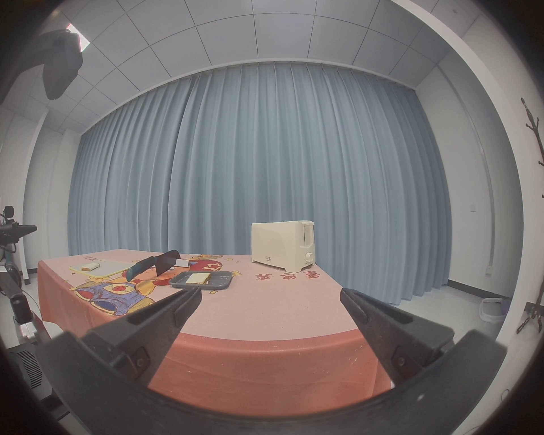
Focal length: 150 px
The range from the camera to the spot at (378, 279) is 1157 mm.
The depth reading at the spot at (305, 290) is 313 mm.
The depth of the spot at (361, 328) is 68 mm.
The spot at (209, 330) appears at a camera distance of 175 mm.
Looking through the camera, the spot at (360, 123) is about 1228 mm away.
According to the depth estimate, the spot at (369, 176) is 1190 mm from the camera.
